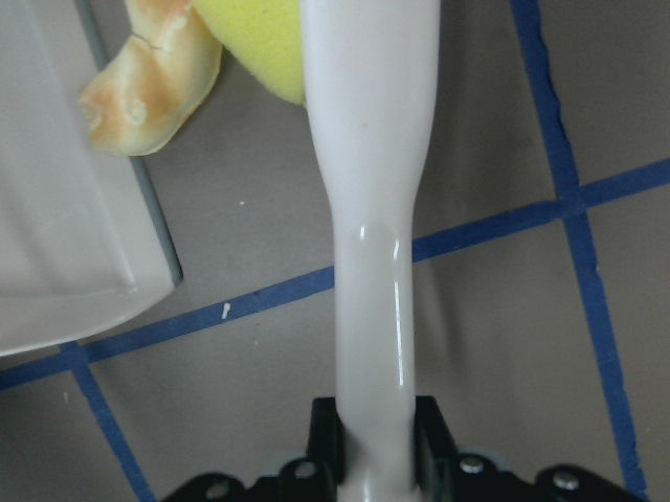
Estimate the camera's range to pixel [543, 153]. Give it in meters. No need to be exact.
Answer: 0.20 meters
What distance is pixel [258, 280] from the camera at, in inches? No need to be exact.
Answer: 9 inches
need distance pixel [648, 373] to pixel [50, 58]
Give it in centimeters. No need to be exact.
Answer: 29 centimeters
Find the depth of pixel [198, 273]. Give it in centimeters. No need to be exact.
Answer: 22 centimeters
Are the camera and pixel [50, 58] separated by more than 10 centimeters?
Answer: yes
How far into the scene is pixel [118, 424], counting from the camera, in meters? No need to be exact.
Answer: 0.25 meters
